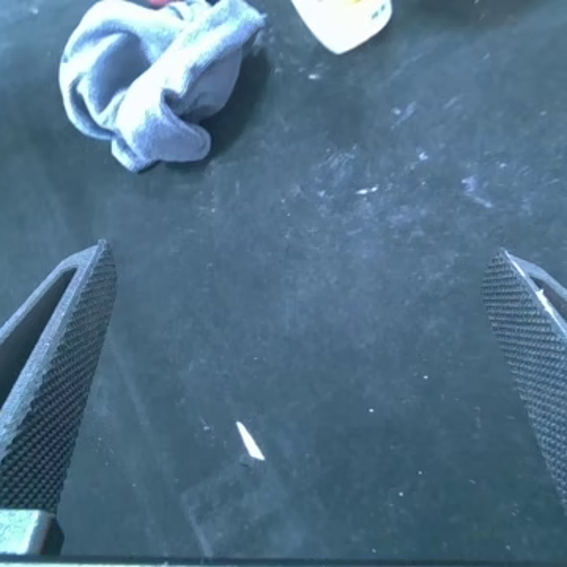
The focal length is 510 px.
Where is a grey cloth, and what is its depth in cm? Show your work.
Position in the image: (150, 60)
Edges: (70, 35), (225, 102)
Apparent size = √((225 - 70)² + (102 - 35)²) = 169 px
Real size ≈ 11.0 cm
Distance = focal length × real size / apparent size = 510 × 11.0 / 169 = 33.2 cm
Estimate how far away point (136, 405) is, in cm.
28.5
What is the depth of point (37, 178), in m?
0.397
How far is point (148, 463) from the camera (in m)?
0.269
